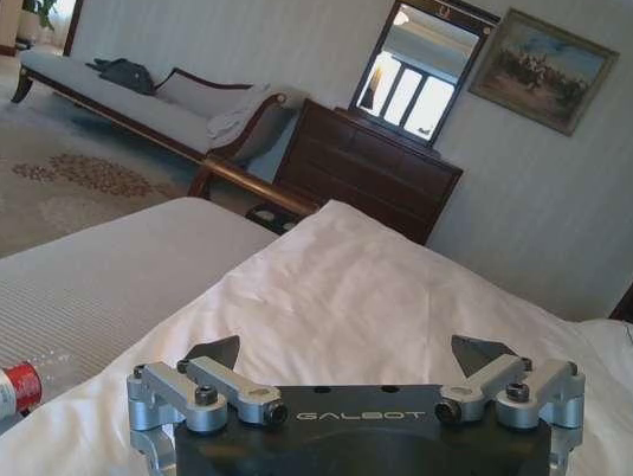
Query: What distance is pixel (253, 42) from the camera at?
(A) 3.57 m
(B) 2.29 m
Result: (A)
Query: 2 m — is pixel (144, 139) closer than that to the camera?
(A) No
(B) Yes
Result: (A)
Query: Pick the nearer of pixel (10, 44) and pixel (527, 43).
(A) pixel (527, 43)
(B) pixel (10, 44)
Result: (A)
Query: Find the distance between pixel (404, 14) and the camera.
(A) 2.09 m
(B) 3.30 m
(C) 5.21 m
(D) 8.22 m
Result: (B)
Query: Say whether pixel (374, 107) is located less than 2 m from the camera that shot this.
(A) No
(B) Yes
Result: (A)
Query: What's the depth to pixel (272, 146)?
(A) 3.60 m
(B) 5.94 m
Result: (A)
